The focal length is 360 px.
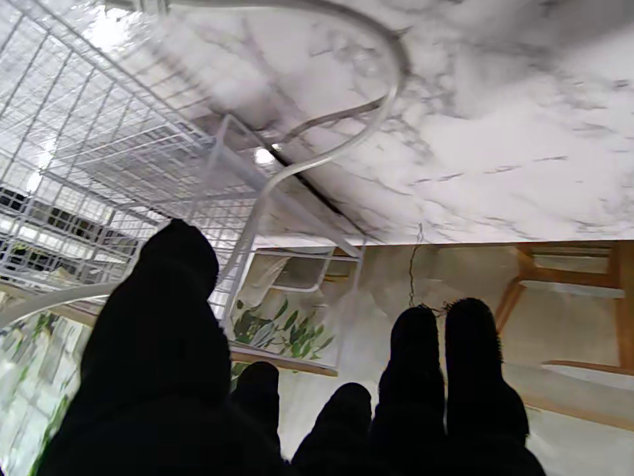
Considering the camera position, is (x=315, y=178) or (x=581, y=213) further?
(x=315, y=178)

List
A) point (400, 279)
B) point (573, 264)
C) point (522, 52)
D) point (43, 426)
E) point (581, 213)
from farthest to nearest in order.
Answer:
point (43, 426) → point (400, 279) → point (573, 264) → point (581, 213) → point (522, 52)

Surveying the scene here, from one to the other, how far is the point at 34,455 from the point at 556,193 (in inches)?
83.74

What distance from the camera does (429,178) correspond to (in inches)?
11.92

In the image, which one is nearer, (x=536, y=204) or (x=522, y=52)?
(x=522, y=52)

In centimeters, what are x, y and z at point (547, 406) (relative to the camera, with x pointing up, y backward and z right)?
(-21.1, -44.0, 29.1)

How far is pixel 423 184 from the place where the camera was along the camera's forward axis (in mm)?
314

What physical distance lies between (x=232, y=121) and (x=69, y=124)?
209 millimetres

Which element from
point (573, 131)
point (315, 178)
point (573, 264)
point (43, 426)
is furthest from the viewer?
point (43, 426)

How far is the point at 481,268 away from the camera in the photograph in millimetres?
609

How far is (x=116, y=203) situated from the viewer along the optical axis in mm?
547

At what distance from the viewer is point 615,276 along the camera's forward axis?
48.2 centimetres

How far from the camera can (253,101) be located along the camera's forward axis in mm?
265

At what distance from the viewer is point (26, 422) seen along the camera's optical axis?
5.572ft

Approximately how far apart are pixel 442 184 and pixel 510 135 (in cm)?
8.1

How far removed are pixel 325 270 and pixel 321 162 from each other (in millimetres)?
584

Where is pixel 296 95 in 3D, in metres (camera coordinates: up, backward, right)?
(0.095, -0.247, -0.013)

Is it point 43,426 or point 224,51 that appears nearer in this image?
point 224,51

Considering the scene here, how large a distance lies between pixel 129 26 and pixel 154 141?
15.2 centimetres

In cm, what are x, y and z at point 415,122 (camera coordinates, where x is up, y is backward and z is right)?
(7.6, -24.2, 6.6)

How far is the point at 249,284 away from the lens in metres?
1.040

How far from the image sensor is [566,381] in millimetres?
444

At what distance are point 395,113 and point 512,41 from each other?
8.0cm
